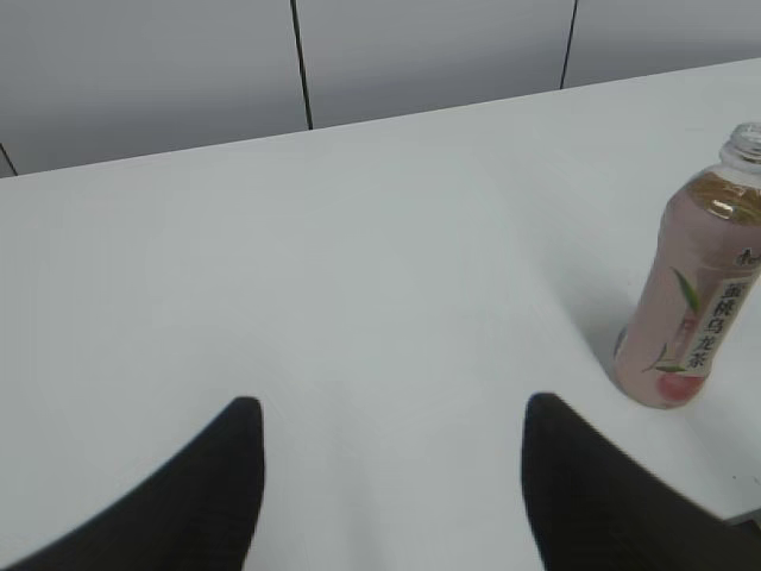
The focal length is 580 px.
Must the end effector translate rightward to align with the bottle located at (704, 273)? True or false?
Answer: true
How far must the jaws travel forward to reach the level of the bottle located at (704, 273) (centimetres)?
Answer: 21.6
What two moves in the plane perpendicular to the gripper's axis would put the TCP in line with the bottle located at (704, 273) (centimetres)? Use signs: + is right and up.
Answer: (18.1, -4.9)
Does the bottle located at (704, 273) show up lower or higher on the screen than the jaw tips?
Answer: higher
